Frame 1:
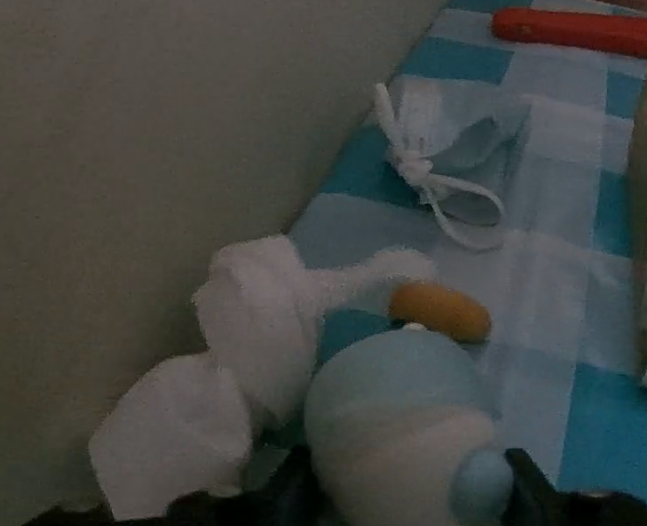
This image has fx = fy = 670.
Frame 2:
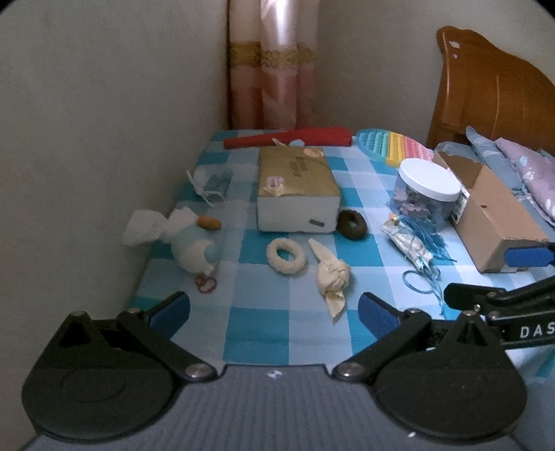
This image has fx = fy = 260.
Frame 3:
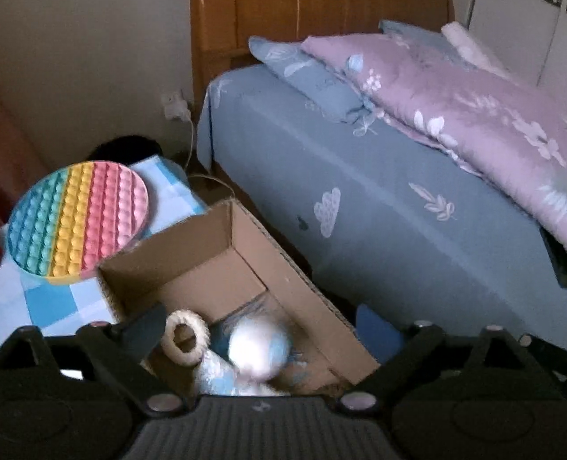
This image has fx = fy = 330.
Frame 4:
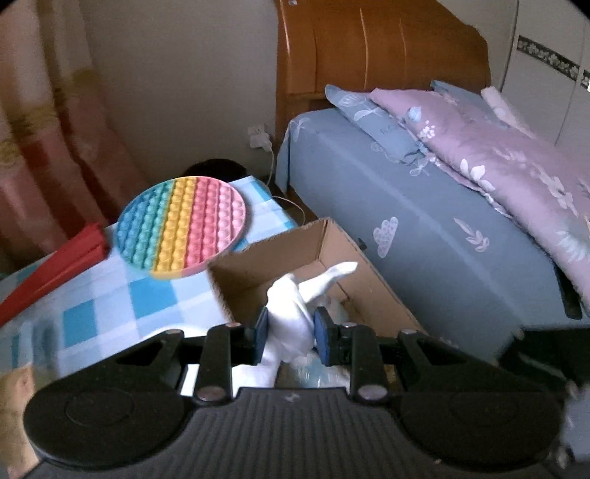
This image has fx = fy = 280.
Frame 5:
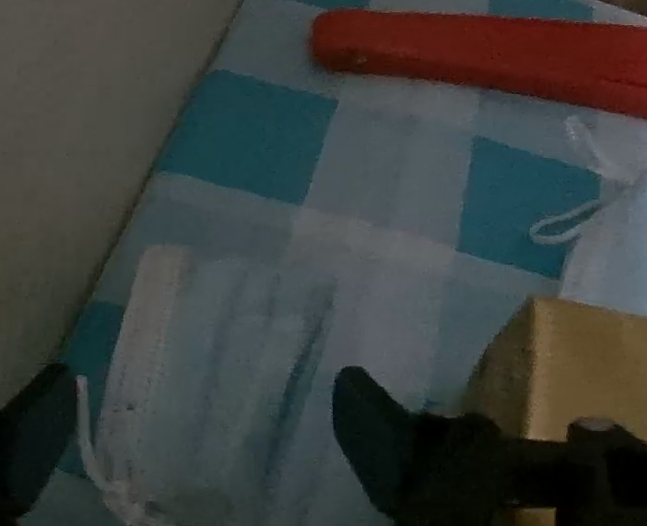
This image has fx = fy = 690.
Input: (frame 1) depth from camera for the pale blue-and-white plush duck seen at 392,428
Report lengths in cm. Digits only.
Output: 11.9
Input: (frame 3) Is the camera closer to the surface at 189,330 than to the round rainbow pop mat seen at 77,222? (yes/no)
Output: Yes.
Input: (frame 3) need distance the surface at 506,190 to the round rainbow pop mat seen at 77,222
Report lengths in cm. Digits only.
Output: 75.8
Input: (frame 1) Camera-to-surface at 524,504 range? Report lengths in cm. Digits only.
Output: 10.7
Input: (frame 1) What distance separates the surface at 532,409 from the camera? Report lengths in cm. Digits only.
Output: 17.4
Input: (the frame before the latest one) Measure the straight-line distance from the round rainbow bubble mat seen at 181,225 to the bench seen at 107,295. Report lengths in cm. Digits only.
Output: 13.5
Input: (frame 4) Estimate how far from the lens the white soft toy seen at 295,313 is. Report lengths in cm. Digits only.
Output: 13.4
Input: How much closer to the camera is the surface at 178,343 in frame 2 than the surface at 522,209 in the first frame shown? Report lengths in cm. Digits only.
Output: 4.3
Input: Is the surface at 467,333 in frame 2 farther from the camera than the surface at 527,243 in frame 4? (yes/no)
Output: No.
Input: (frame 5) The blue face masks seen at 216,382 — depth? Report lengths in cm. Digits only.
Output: 15.7
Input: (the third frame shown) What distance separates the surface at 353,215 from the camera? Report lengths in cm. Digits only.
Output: 66.0
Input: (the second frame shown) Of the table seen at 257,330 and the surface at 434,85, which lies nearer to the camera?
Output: table seen at 257,330
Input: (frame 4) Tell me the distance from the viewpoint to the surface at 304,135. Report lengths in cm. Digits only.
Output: 85.9
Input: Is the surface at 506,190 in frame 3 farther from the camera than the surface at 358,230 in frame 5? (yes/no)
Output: Yes.
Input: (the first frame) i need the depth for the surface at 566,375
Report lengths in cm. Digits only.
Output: 18.2
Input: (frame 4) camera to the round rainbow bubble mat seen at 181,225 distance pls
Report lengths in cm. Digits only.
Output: 34.4
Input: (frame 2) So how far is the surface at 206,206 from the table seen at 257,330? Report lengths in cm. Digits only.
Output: 19.3
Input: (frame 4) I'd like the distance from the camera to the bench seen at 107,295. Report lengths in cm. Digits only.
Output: 27.4
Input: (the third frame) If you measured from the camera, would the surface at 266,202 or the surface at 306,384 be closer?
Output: surface at 306,384
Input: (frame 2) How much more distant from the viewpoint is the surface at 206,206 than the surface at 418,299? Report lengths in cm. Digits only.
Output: 10.8
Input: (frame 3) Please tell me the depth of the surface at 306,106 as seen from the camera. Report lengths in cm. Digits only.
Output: 79.3
